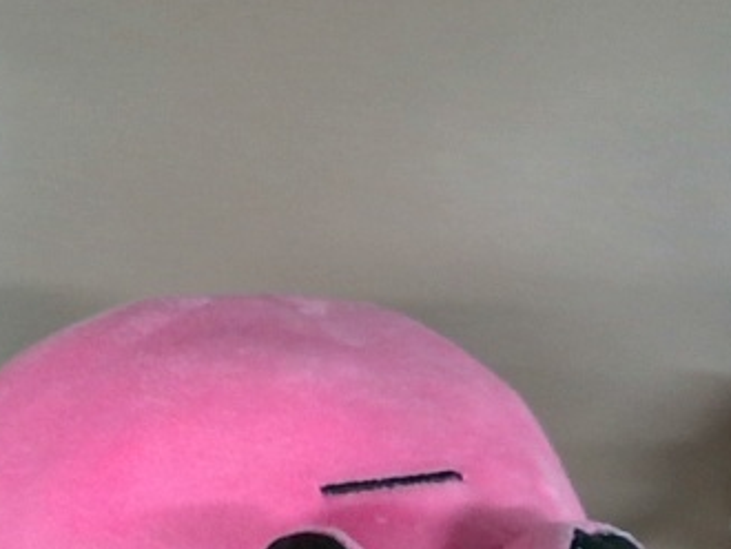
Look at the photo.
Query: In three-dimensional space, how far apart are the surface at (38, 127) and the surface at (650, 381), in centimetres? Leave out the unit.
Result: 36.0
Query: Would the surface at (665, 452) be farther from the viewpoint than the toy at (202, 508)? Yes or no?
Result: Yes.
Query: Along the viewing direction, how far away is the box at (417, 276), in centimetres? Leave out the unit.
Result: Not found.
Query: Need depth of the surface at (58, 171) from the camera. Answer in centimetres. Leave out the unit.
Result: 42.4
